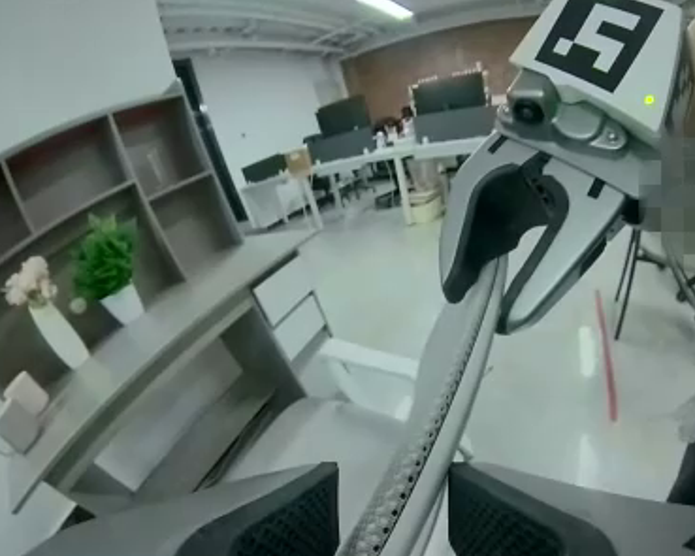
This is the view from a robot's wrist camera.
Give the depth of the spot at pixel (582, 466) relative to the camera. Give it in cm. Around 57.3 centimetres
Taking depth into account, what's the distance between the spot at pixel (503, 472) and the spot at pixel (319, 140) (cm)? Around 329.3 centimetres
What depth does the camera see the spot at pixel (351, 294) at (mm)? Around 1956 millimetres
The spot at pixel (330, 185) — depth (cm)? Around 381.7 centimetres
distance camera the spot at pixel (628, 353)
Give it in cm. Around 83.3 centimetres
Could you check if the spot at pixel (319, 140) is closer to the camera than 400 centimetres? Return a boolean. True
